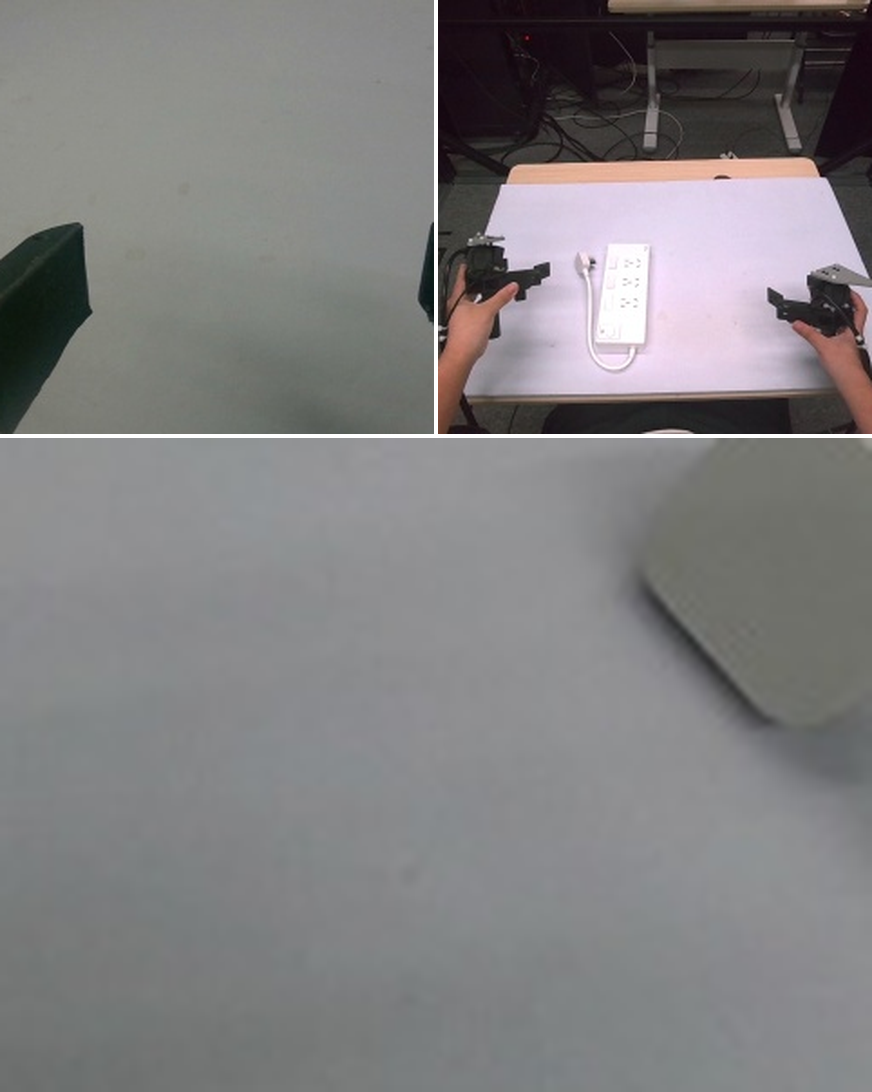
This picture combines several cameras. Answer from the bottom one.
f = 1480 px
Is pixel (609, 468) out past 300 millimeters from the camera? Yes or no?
No.
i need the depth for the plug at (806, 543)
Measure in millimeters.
188 millimeters.
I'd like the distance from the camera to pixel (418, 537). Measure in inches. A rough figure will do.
8 inches.
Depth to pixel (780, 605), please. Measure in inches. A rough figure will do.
8 inches.
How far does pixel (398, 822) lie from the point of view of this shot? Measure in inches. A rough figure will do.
7 inches.
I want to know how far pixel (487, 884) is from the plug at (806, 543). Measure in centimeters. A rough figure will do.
6 centimeters.
